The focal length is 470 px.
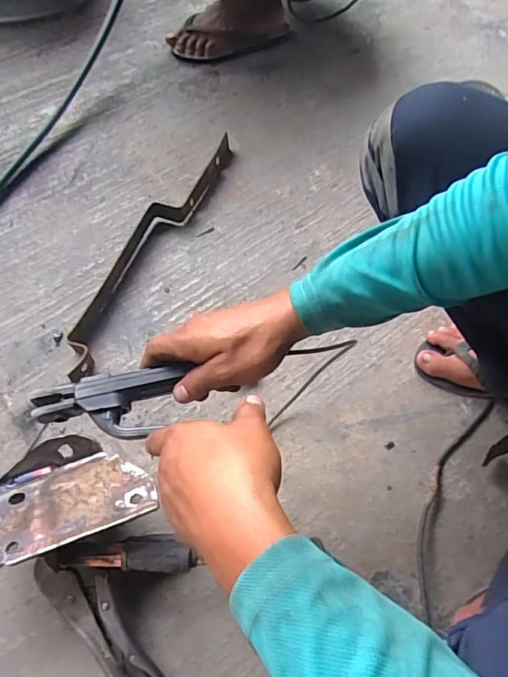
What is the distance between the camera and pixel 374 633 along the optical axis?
210mm

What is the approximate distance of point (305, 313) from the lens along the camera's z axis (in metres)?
0.375

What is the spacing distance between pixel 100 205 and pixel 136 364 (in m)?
0.292

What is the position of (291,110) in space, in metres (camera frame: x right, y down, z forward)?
(0.072, -0.430, 0.902)

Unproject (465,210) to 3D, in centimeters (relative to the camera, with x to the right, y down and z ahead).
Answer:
(15.5, -9.4, 34.8)

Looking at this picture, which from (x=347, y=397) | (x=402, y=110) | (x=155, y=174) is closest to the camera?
(x=402, y=110)

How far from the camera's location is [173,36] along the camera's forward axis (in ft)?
3.128

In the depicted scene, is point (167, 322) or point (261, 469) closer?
point (261, 469)

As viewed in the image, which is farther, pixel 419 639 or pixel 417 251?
pixel 417 251

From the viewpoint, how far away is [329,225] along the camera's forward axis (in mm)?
786

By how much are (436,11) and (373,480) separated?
41.85 inches

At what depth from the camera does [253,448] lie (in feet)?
0.924

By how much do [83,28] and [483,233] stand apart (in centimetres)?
100.1

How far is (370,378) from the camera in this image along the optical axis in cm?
66.3

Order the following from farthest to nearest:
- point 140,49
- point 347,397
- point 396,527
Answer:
point 140,49 → point 347,397 → point 396,527

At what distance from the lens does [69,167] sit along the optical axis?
2.689 feet

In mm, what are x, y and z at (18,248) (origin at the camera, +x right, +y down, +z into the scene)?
(-366, -139, 741)

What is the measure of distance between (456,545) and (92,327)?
21.93 inches

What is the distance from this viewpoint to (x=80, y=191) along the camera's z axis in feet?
2.607

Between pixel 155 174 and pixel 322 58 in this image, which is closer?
pixel 155 174

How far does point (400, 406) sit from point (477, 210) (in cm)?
35.6

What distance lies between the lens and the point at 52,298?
0.704 m

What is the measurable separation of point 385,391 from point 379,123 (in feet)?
1.175
